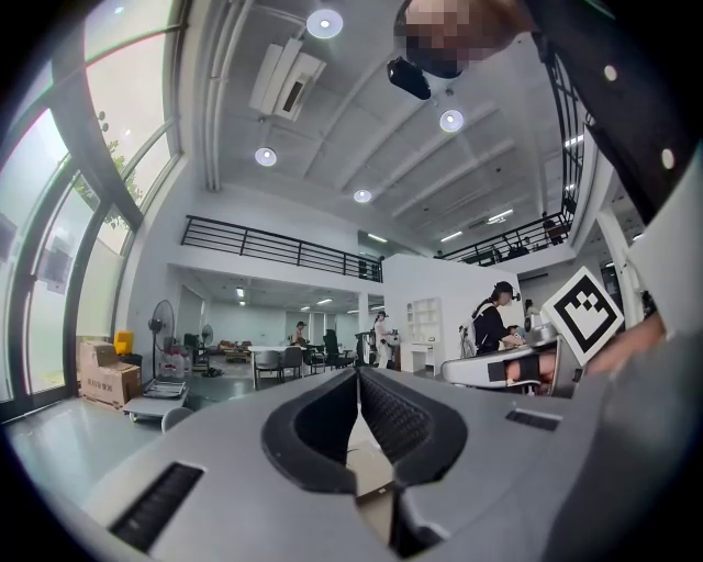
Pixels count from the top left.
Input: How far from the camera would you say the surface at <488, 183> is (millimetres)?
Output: roughly 4494 millimetres
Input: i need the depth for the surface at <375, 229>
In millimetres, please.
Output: roughly 6239 millimetres
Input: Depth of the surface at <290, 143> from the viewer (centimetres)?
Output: roughly 361.6 centimetres
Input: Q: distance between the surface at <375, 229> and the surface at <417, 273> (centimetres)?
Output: roughly 274.9 centimetres
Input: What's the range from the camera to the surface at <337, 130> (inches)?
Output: roughly 137.8 inches
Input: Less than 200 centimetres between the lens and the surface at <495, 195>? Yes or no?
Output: no
